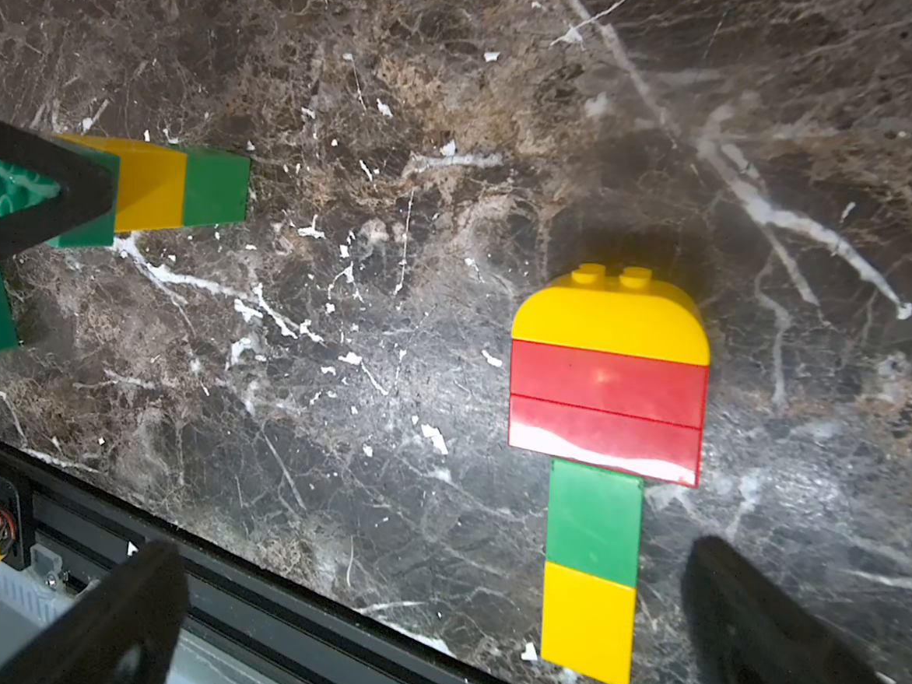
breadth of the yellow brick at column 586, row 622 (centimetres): 3
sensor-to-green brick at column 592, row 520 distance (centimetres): 18
